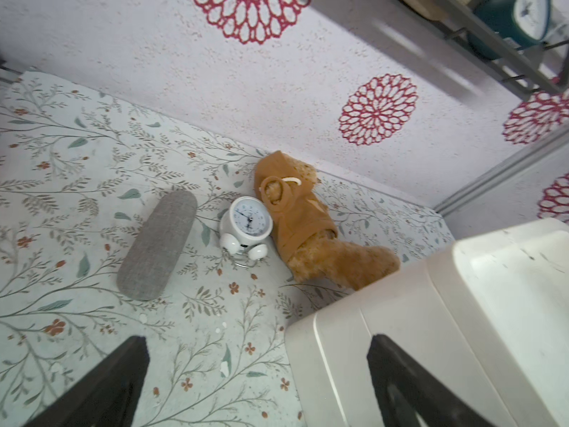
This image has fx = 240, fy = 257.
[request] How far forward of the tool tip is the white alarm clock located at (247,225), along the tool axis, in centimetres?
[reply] 26.3 cm
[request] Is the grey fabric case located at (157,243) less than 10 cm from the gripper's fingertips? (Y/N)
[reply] N
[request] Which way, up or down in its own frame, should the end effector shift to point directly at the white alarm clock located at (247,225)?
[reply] down
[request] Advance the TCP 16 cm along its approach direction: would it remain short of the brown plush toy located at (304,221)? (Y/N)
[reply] Y
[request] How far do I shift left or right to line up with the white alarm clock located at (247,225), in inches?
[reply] 1.0 in left
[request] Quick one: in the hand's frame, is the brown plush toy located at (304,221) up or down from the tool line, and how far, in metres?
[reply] 0.102 m down
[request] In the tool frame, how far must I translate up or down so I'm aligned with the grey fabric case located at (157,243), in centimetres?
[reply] 8.6 cm down
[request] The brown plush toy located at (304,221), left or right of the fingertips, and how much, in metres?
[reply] 0.066 m right
